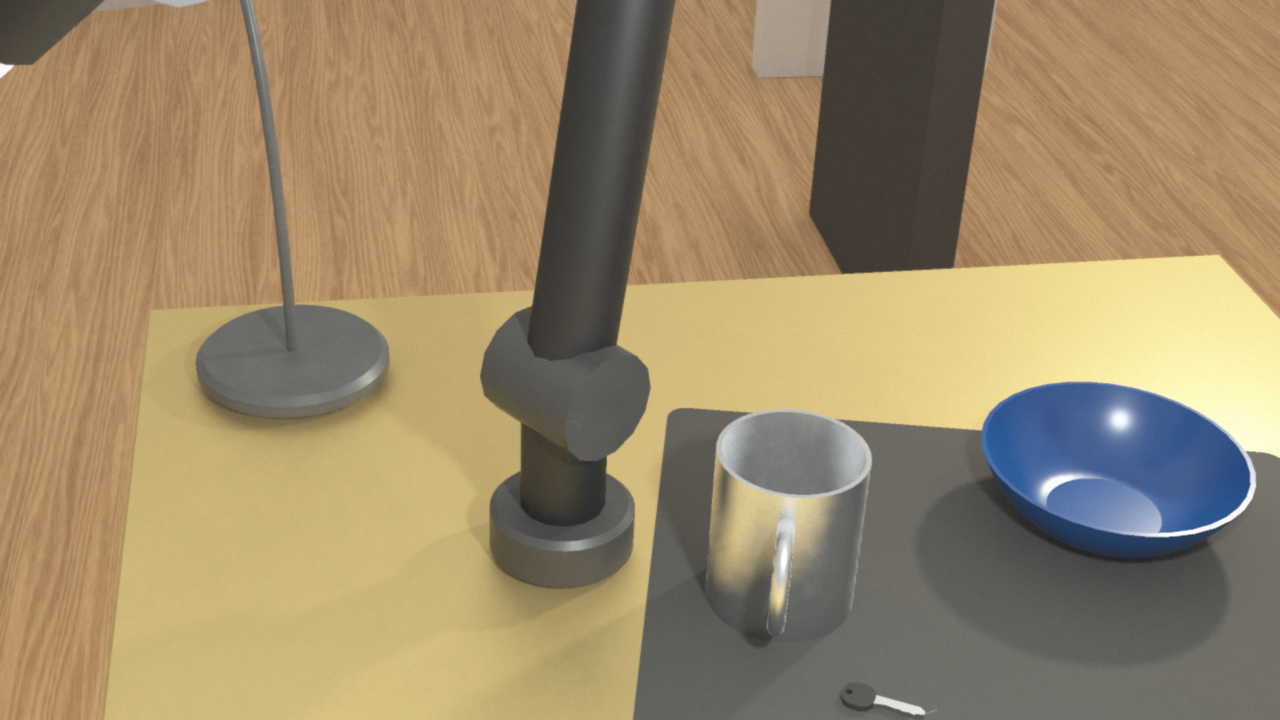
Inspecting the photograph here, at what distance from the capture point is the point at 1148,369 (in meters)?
1.284

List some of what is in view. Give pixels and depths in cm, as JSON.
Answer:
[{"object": "key", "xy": [869, 699], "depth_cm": 96.6}, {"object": "bowl", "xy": [1116, 467], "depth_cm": 116.1}]

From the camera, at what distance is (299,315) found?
1264 millimetres

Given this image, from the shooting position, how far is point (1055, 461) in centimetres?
116.0

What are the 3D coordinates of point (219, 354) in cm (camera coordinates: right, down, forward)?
(-29.2, -0.4, 121.5)

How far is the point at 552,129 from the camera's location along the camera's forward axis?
3.294 meters

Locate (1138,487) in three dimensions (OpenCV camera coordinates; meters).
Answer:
(0.326, 0.083, 1.148)

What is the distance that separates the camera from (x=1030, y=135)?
3.362 m

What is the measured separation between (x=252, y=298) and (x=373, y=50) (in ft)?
3.361

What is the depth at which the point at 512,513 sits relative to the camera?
104.6 centimetres

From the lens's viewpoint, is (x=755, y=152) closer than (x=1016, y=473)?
No

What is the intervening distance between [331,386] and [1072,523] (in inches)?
19.47

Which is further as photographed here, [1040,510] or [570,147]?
[1040,510]

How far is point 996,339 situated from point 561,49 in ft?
8.016

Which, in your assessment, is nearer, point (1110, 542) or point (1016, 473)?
point (1110, 542)

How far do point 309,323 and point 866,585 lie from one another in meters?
0.453

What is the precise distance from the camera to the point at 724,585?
3.315ft

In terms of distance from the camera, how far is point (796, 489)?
3.464ft
